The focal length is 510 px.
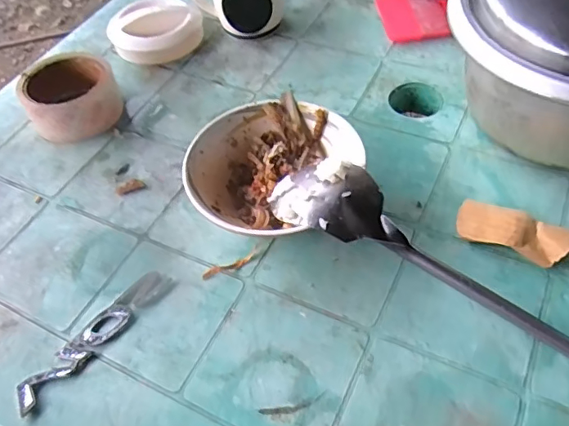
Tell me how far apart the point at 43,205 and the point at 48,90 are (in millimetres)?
136

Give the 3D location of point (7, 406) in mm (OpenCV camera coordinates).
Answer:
(-195, 136, 361)

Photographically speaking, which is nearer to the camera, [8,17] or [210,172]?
[210,172]

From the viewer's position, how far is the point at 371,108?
53.6cm

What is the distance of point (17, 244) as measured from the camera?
45.1 cm

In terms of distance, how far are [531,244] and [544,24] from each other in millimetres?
164

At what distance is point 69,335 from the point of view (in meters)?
0.392

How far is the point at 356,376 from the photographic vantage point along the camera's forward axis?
1.185 feet

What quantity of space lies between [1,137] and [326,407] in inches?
17.11

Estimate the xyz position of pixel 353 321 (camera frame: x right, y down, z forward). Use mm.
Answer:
(52, 82, 387)

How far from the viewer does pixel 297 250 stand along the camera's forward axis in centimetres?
42.9

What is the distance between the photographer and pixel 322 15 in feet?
2.117

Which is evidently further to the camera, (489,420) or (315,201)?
(315,201)

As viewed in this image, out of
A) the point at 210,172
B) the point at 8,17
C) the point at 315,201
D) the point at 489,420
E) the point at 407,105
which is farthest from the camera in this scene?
the point at 8,17

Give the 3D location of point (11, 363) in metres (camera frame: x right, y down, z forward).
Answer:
(-0.203, 0.112, 0.381)

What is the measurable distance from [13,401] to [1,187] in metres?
0.220

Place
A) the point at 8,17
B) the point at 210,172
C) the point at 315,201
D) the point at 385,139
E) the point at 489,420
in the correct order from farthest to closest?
the point at 8,17 → the point at 385,139 → the point at 210,172 → the point at 315,201 → the point at 489,420

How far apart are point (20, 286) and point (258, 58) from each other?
1.165ft

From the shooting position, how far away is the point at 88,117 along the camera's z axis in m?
0.521

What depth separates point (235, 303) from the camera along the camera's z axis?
1.324ft

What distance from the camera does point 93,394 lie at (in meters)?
0.364

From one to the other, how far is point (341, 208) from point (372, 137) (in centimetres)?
14.8
